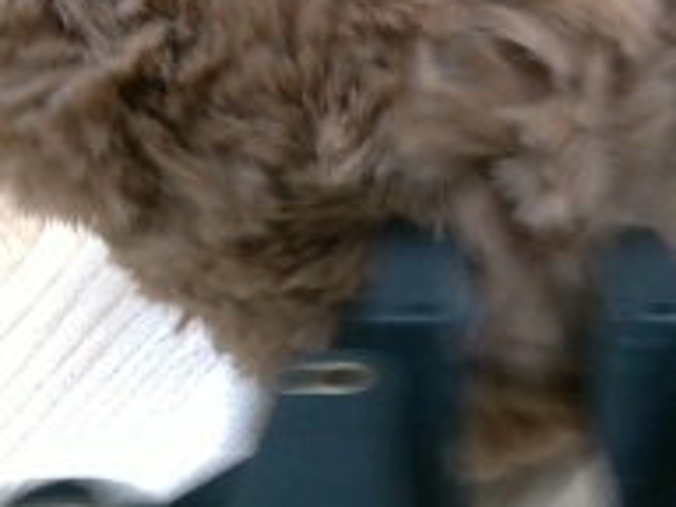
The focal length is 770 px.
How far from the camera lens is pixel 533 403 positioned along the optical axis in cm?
10.0

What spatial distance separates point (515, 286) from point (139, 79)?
0.171 feet

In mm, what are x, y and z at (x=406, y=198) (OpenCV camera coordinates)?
(9, -7, 101)

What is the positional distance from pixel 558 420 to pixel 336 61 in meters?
0.06

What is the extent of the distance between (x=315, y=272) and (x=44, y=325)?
0.11 metres

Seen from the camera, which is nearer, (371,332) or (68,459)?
(371,332)

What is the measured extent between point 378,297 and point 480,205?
0.80 inches

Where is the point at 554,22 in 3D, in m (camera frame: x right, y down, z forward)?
(0.027, -0.028, 0.092)

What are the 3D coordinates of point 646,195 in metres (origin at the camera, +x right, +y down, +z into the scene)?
(0.041, -0.008, 0.098)

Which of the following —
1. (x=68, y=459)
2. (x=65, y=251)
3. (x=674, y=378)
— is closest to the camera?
(x=674, y=378)

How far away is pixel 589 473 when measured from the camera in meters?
0.14

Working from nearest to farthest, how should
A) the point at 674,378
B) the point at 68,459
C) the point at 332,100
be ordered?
the point at 674,378, the point at 332,100, the point at 68,459

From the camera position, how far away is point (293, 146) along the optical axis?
10.1 centimetres

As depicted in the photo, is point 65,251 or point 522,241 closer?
point 522,241

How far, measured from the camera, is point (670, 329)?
0.251 ft

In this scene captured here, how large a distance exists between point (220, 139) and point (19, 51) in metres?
0.02

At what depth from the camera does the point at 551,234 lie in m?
0.10

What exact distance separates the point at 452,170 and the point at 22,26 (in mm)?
52

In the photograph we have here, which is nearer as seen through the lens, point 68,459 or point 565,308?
point 565,308

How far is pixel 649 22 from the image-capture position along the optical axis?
91mm

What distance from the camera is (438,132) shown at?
0.317 feet

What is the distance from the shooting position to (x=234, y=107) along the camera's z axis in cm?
9.9

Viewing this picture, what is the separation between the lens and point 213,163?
0.10 m
